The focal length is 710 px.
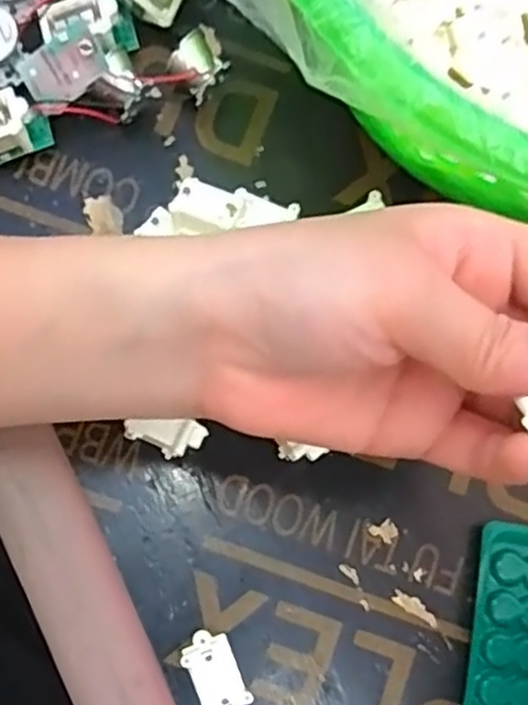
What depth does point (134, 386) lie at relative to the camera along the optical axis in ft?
0.698

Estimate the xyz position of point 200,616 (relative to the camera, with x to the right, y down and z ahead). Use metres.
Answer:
(-0.024, 0.099, 0.252)

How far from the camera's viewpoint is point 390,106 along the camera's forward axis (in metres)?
0.214

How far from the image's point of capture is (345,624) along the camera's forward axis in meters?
0.256

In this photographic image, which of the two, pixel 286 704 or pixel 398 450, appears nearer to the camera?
pixel 398 450

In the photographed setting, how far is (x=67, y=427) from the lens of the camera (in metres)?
0.269

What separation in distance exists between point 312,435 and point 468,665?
120 millimetres

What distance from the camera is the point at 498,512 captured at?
275 millimetres

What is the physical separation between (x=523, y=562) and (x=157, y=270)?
0.584 feet

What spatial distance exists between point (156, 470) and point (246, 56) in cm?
17.7

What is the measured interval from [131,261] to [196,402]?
0.044m

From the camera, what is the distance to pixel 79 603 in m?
0.235

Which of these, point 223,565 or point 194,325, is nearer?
point 194,325

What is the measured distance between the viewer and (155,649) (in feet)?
0.804

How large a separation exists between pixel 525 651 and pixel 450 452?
106 mm

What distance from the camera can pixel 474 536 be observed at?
0.270 meters

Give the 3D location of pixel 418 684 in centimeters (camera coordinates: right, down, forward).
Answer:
(5.9, 12.5, 25.1)

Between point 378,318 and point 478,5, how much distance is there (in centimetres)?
15.6

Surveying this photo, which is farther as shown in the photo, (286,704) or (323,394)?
(286,704)

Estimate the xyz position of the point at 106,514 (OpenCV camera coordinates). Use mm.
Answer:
(-60, 62, 260)

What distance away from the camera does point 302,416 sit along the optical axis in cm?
20.8
